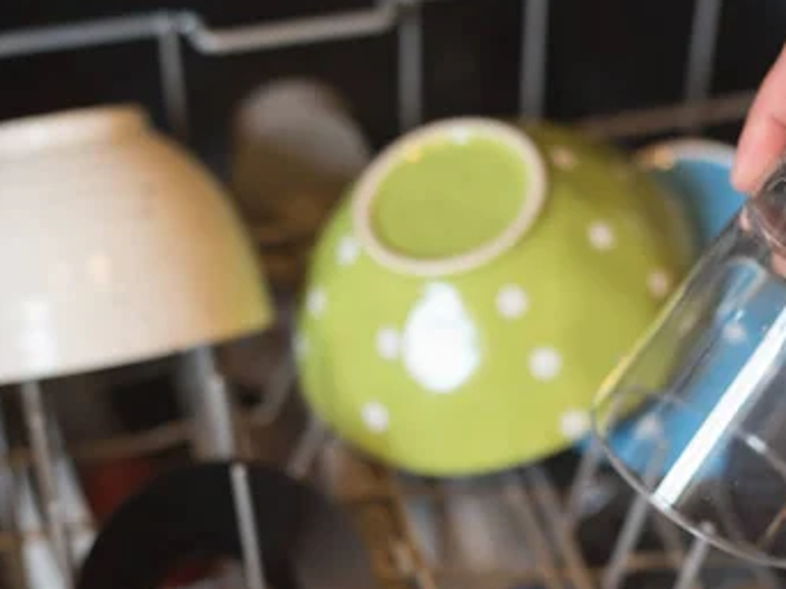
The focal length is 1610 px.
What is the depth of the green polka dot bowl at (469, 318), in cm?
75.8
